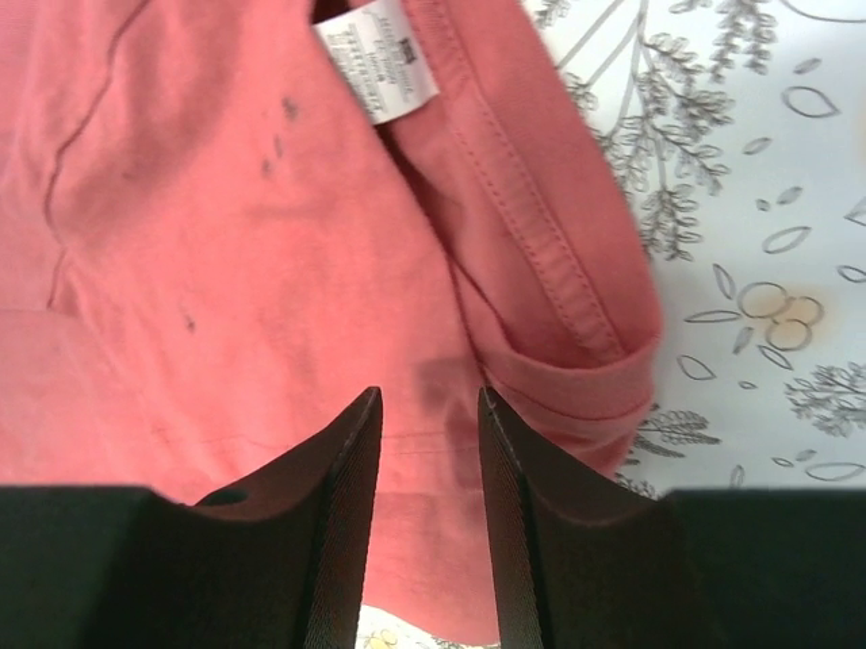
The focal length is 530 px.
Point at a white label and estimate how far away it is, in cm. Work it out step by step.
Position in the image: (380, 61)
Opposite edges: (343, 78), (416, 42)
Size in pixels = √((416 − 343)² + (78 − 42)²) = 81 px
True size ≈ 2.1 cm
Distance from the camera = focal length × true size / size in pixels = 530 × 2.1 / 81 = 13.7 cm
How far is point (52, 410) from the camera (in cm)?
31.9
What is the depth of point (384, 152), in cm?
13.4
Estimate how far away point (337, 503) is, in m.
0.084
